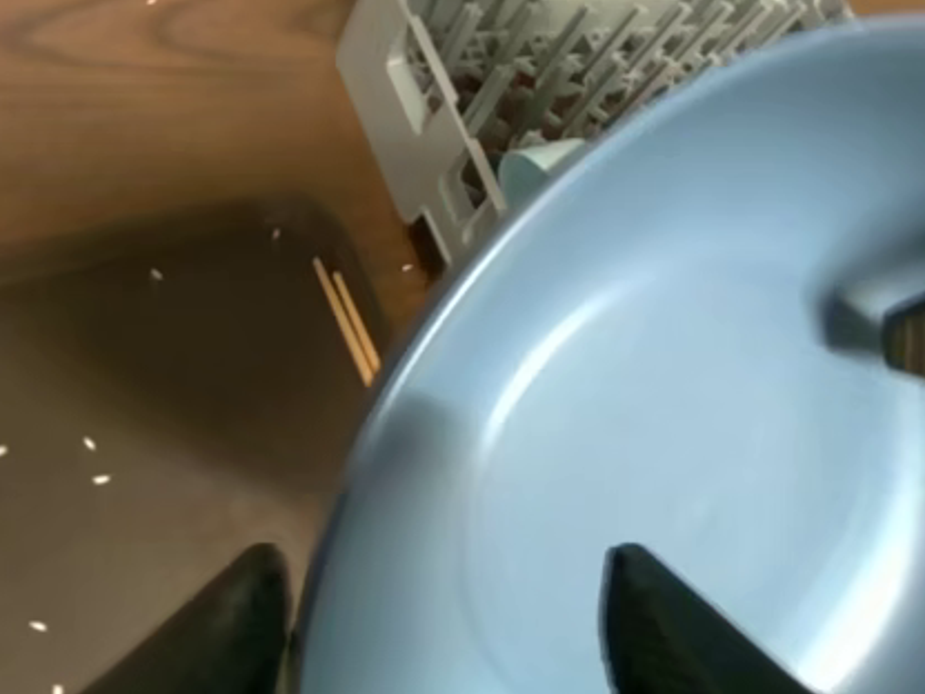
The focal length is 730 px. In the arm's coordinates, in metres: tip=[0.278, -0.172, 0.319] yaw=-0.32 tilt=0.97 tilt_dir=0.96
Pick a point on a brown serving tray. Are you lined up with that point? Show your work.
Brown serving tray: at (34, 350)
Going straight down, the gripper lands at: (377, 599)
Gap right in the image: about -0.105 m
Gap up in the image: about 0.146 m
Image right, in the arm's axes = (cos(yaw), sin(yaw)) = (cos(-0.32), sin(-0.32)) = (0.949, -0.315)
Image up, in the arm's axes = (-sin(yaw), cos(yaw)) = (0.315, 0.949)
Move = gap right * image right + gap up * image up = -0.105 * (0.949, -0.315) + 0.146 * (0.315, 0.949) = (-0.054, 0.172) m
Goal = tip + move = (0.278, -0.172) + (-0.054, 0.172) = (0.224, 0.000) m
Distance to move = sqrt((-0.054)^2 + 0.172^2) = 0.180 m
Lined up (within 0.02 m)? 0.180 >= 0.02, so no
